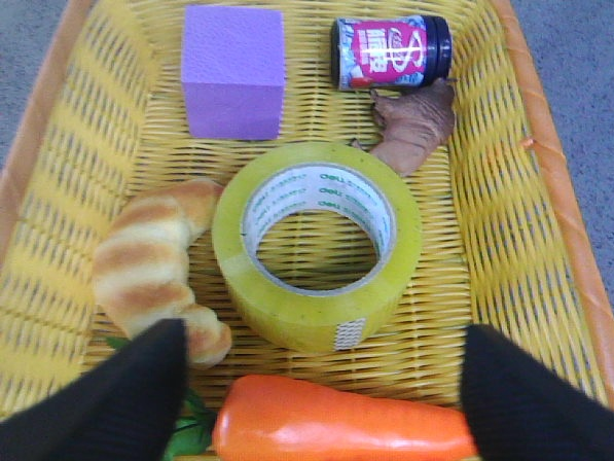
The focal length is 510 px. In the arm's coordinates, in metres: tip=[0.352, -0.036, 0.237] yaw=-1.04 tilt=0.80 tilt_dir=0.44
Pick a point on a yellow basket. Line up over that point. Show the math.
Yellow basket: pixel (508, 261)
Where the gripper would land: (312, 425)
Offset right in the picture ≈ 0.113 m
Offset up in the picture ≈ 0.087 m
Picture right, in the arm's axes = (cos(yaw), sin(yaw)) = (cos(-1.04), sin(-1.04)) = (0.506, -0.862)
Picture up, in the arm's axes = (-sin(yaw), cos(yaw)) = (0.862, 0.506)
Move = offset right × picture right + offset up × picture up = 0.113 × (0.506, -0.862) + 0.087 × (0.862, 0.506) = (0.132, -0.053) m
Goal = tip + move = (0.352, -0.036) + (0.132, -0.053) = (0.484, -0.089) m
Distance to move = √(0.132² + (-0.053)²) = 0.142 m
Lined up before the move (within 0.02 m)? 0.142 ≥ 0.02, so no
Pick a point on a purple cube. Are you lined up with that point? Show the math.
Purple cube: pixel (233, 56)
Where the gripper would land: (312, 425)
Offset right in the picture ≈ -0.047 m
Offset up in the picture ≈ 0.207 m
Picture right, in the arm's axes = (cos(yaw), sin(yaw)) = (cos(-1.04), sin(-1.04)) = (0.506, -0.862)
Picture up, in the arm's axes = (-sin(yaw), cos(yaw)) = (0.862, 0.506)
Move = offset right × picture right + offset up × picture up = -0.047 × (0.506, -0.862) + 0.207 × (0.862, 0.506) = (0.155, 0.145) m
Goal = tip + move = (0.352, -0.036) + (0.155, 0.145) = (0.507, 0.109) m
Distance to move = √(0.155² + 0.145²) = 0.212 m
Lined up (within 0.02 m)? 0.212 ≥ 0.02, so no
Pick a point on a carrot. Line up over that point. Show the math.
Carrot: pixel (282, 426)
Where the gripper would land: (312, 425)
Offset right in the picture ≈ -0.014 m
Offset up in the picture ≈ -0.001 m
Picture right, in the arm's axes = (cos(yaw), sin(yaw)) = (cos(-1.04), sin(-1.04)) = (0.506, -0.862)
Picture up, in the arm's axes = (-sin(yaw), cos(yaw)) = (0.862, 0.506)
Move = offset right × picture right + offset up × picture up = -0.014 × (0.506, -0.862) + (-0.001) × (0.862, 0.506) = (-0.008, 0.012) m
Goal = tip + move = (0.352, -0.036) + (-0.008, 0.012) = (0.344, -0.024) m
Distance to move = √((-0.008)² + 0.012²) = 0.014 m
Lined up before the move (within 0.02 m)? 0.014 < 0.02, so yes
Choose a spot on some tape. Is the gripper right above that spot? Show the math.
Tape: pixel (291, 179)
Where the gripper would land: (312, 425)
Offset right in the picture ≈ -0.011 m
Offset up in the picture ≈ 0.133 m
Picture right, in the arm's axes = (cos(yaw), sin(yaw)) = (cos(-1.04), sin(-1.04)) = (0.506, -0.862)
Picture up, in the arm's axes = (-sin(yaw), cos(yaw)) = (0.862, 0.506)
Move = offset right × picture right + offset up × picture up = -0.011 × (0.506, -0.862) + 0.133 × (0.862, 0.506) = (0.109, 0.077) m
Goal = tip + move = (0.352, -0.036) + (0.109, 0.077) = (0.461, 0.041) m
Distance to move = √(0.109² + 0.077²) = 0.133 m
Lined up (within 0.02 m)? 0.133 ≥ 0.02, so no
